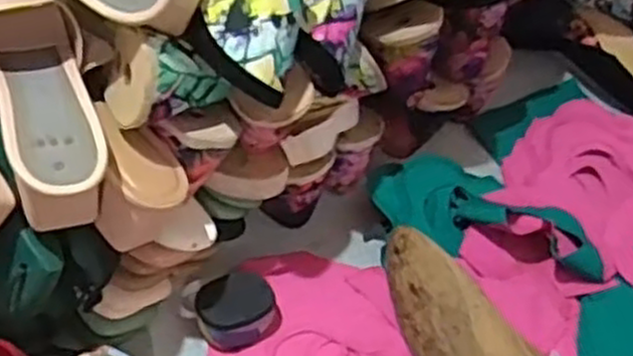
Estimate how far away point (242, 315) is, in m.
0.617
